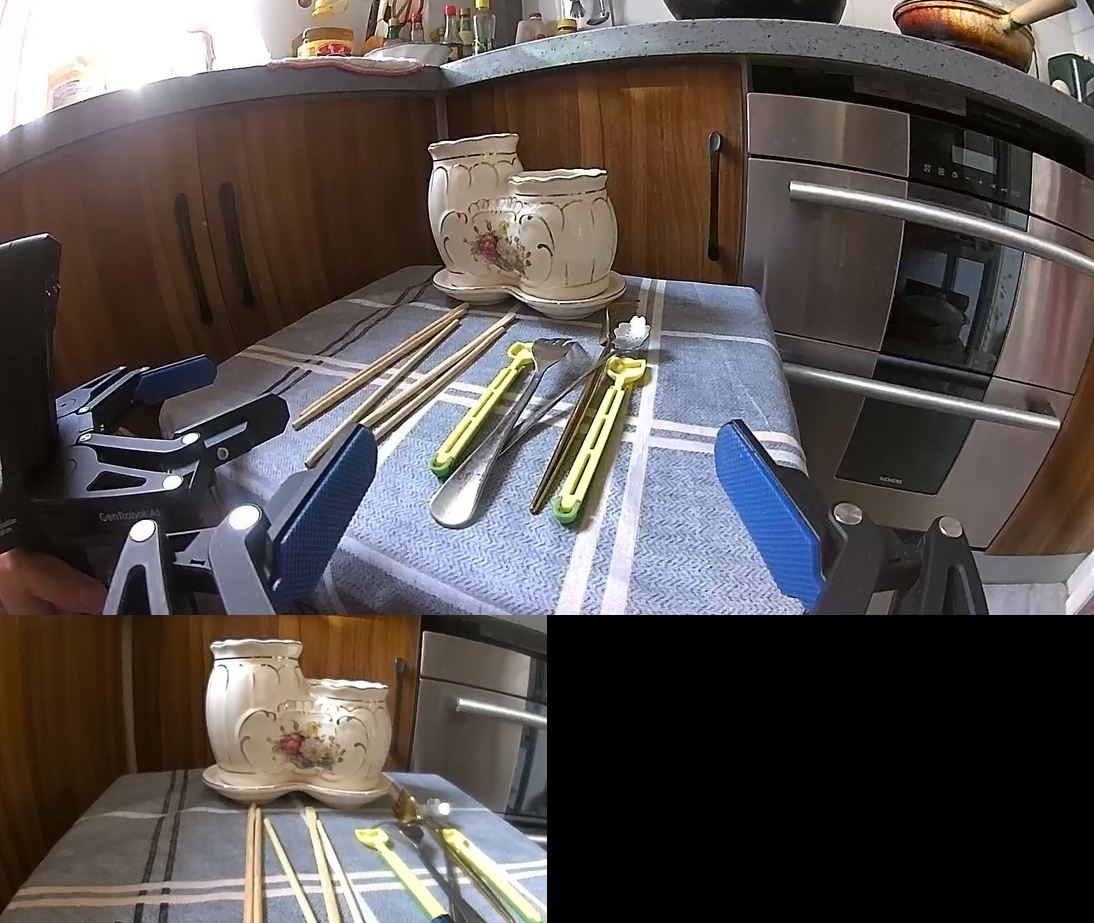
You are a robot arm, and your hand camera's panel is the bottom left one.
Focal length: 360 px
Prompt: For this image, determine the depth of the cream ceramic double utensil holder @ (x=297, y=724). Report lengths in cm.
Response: About 30.0 centimeters.

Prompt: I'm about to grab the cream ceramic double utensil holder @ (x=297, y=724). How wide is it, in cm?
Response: About 16.7 centimeters.

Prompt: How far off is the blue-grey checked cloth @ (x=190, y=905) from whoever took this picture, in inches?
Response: About 7.8 inches.

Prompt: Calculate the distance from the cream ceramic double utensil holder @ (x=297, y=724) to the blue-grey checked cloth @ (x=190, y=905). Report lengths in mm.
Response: About 179 millimeters.

